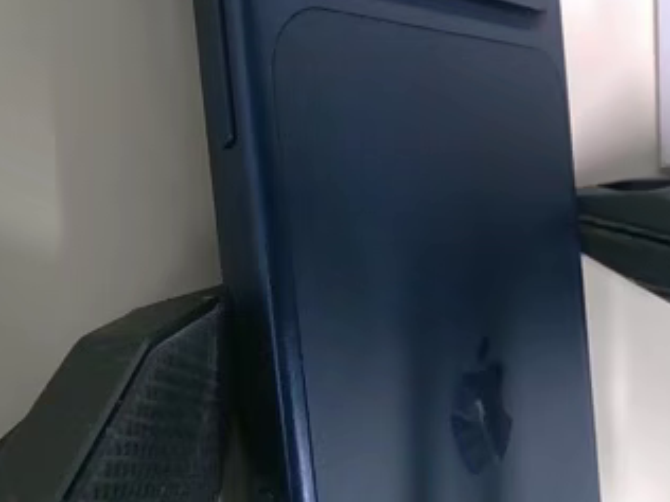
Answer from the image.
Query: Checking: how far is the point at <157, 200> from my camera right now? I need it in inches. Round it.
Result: 4
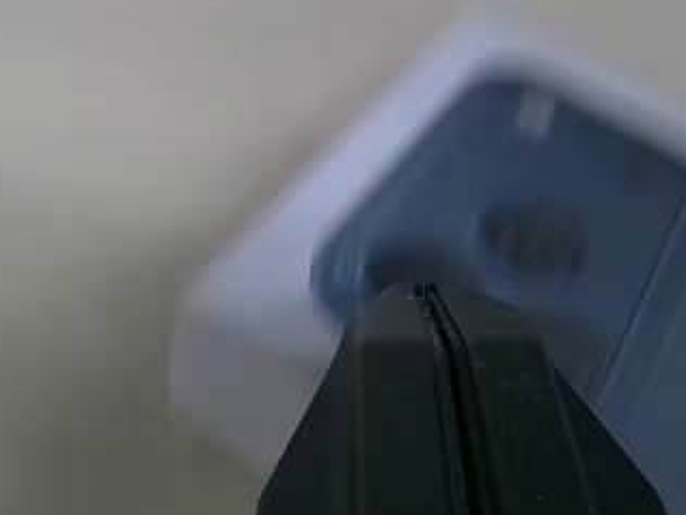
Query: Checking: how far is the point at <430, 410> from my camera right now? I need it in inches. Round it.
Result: 3
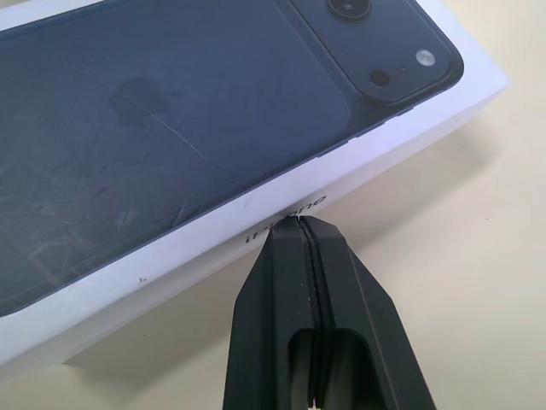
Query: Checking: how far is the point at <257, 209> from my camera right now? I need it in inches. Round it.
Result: 3
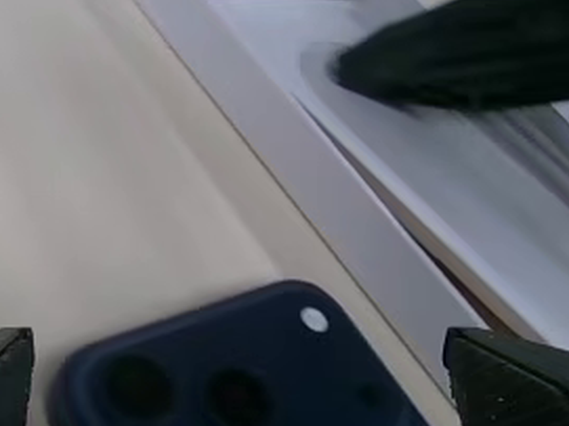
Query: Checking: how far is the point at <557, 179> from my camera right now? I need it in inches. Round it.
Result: 11
